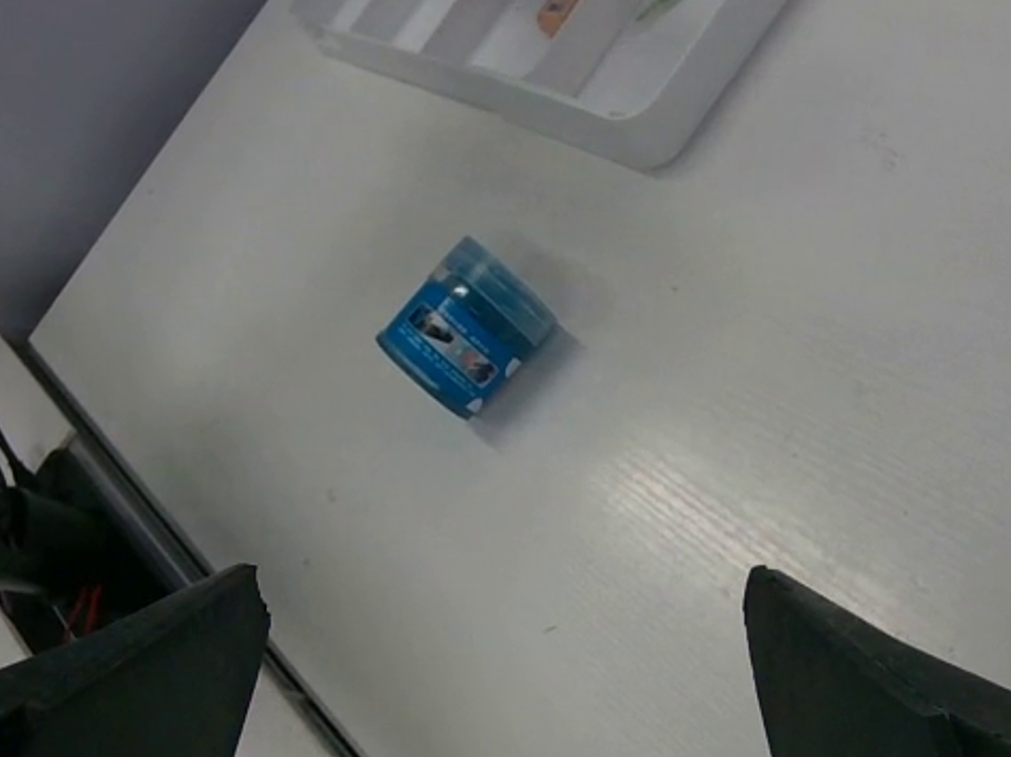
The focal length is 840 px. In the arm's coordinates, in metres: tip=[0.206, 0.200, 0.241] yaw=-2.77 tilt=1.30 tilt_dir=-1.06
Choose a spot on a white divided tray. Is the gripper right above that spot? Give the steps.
White divided tray: pixel (623, 88)
Where the gripper would land: (784, 719)
Offset right in the picture ≈ -0.048 m
Offset up in the picture ≈ 0.346 m
Picture right, in the arm's axes = (cos(yaw), sin(yaw)) = (cos(-2.77), sin(-2.77)) = (-0.932, -0.363)
Picture up, in the arm's axes = (-sin(yaw), cos(yaw)) = (0.363, -0.932)
Move = offset right · picture right + offset up · picture up = -0.048 · (-0.932, -0.363) + 0.346 · (0.363, -0.932) = (0.170, -0.305) m
New position = tip + move = (0.206, 0.200) + (0.170, -0.305) = (0.376, -0.105) m
Length of the move = √(0.170² + (-0.305)²) = 0.349 m
Lined up (within 0.02 m)? 0.349 ≥ 0.02, so no
